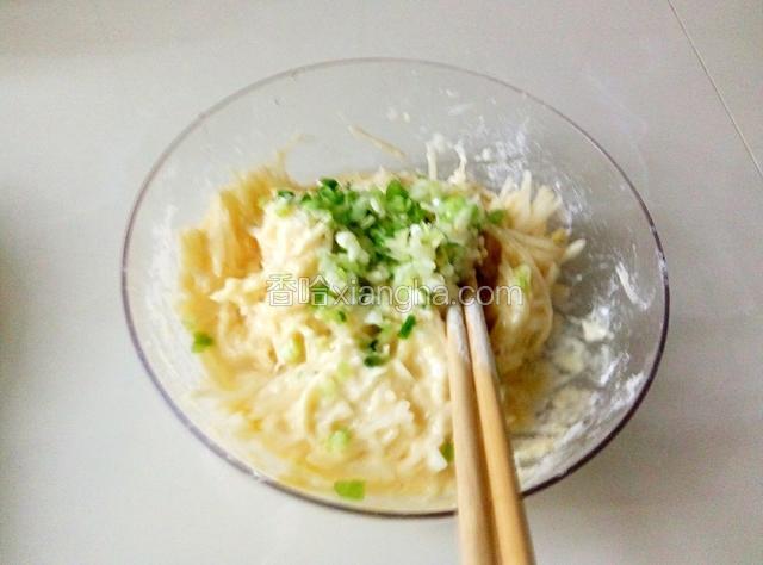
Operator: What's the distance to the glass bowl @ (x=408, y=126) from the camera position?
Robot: around 546 mm
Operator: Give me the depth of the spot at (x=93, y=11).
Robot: around 606 mm
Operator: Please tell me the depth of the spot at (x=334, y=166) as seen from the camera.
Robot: around 542 mm
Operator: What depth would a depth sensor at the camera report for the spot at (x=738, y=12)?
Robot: around 642 mm
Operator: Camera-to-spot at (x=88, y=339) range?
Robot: around 484 mm
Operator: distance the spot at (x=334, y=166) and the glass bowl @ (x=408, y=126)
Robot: around 40 mm
